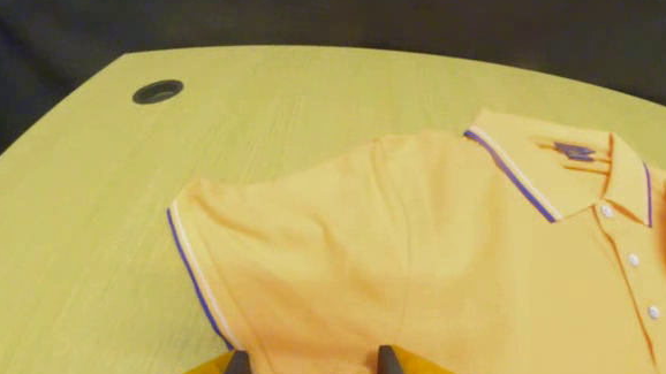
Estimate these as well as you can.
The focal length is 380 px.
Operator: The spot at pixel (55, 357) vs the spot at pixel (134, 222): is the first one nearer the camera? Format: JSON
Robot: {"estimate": true}
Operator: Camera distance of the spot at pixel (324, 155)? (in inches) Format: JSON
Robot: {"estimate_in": 10.0}
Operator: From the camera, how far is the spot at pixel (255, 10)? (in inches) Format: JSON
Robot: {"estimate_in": 17.1}
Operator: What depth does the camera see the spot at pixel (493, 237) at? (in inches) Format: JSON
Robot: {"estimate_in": 7.8}
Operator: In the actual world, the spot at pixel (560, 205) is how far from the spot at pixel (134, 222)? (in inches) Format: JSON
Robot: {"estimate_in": 11.1}
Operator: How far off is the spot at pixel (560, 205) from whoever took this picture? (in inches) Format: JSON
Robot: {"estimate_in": 8.8}
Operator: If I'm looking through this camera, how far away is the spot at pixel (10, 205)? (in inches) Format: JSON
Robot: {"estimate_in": 8.2}
